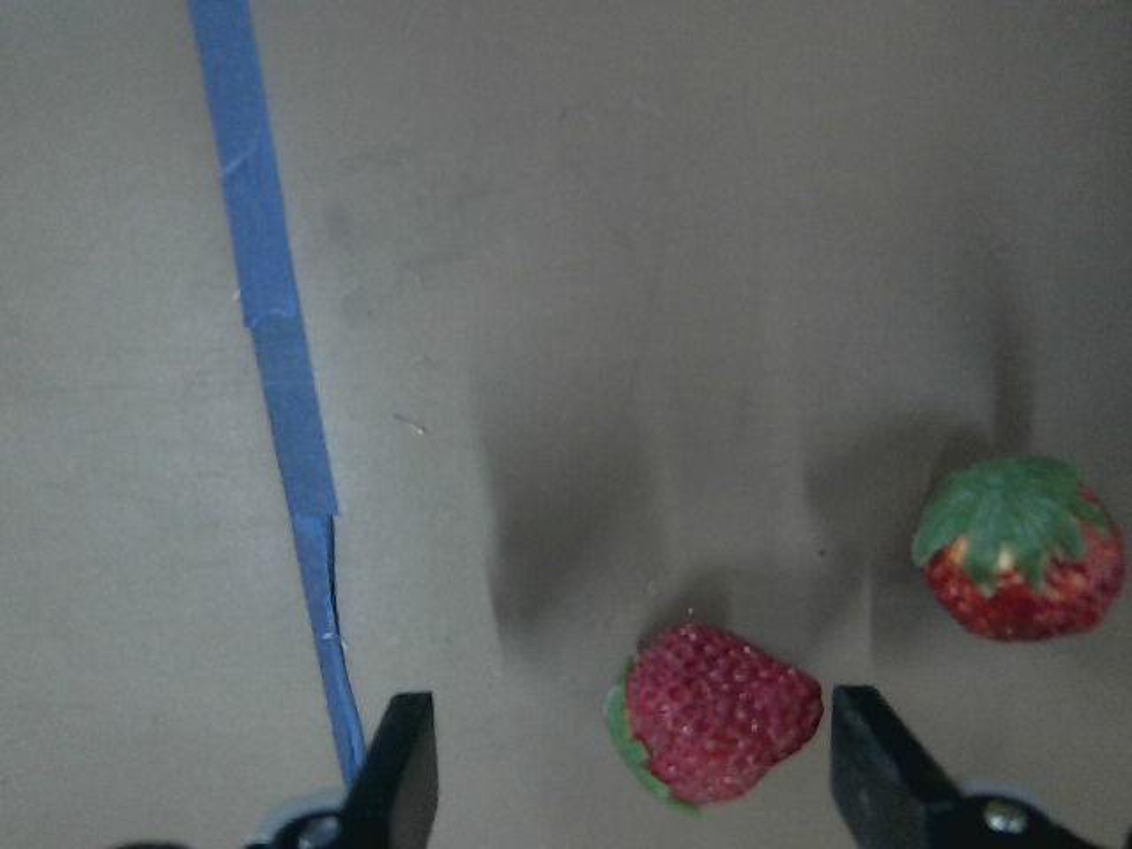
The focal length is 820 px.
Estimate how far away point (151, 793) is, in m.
0.185
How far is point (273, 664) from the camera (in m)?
0.172
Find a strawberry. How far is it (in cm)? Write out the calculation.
Position in the image: (1016, 547)
Opposite edges: (1018, 457), (1018, 639)
Size in pixels = 639 - 457 = 182 px
Actual size: about 3.0 cm
Distance = focal length * actual size / size in pixels = 820 * 3.0 / 182 = 13.5 cm
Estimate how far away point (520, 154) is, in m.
0.138
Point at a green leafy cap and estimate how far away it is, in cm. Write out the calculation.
Position in the image: (1016, 504)
Opposite edges: (983, 591), (1041, 456)
Size in pixels = sqrt((1041 - 983)^2 + (591 - 456)^2) = 147 px
Actual size: about 2.5 cm
Distance = focal length * actual size / size in pixels = 820 * 2.5 / 147 = 13.9 cm
